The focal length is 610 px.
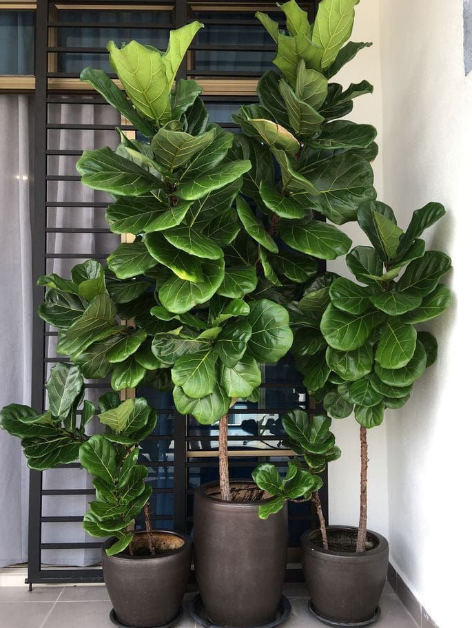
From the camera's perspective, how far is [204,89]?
124 inches

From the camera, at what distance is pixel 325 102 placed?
242 cm

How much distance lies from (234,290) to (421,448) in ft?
3.54

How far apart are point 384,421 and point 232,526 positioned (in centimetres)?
110

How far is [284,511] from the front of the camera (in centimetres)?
253

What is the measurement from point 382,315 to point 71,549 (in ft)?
6.51

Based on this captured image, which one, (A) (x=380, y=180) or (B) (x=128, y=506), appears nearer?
(B) (x=128, y=506)

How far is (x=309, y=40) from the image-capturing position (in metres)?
2.20

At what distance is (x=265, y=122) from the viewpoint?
2.07 m

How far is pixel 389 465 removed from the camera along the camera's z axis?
9.95 feet

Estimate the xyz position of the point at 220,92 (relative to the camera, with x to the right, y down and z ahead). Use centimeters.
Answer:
(-8, -115, 315)

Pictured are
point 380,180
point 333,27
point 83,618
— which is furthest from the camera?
point 380,180

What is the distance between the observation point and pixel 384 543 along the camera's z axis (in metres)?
2.54

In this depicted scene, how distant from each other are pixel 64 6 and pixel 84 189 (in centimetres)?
93

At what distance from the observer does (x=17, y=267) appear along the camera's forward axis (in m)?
3.14

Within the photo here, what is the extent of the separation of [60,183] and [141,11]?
0.97m

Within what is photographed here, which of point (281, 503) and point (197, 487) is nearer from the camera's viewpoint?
point (281, 503)

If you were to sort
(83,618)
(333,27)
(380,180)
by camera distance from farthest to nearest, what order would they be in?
(380,180)
(83,618)
(333,27)

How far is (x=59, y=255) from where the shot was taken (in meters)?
2.95

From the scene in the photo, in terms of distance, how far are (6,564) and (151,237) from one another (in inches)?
78.9

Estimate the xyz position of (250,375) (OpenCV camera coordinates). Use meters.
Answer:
(0.05, 0.23, 2.22)

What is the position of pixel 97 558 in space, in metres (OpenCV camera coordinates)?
(-0.70, 1.24, 3.08)
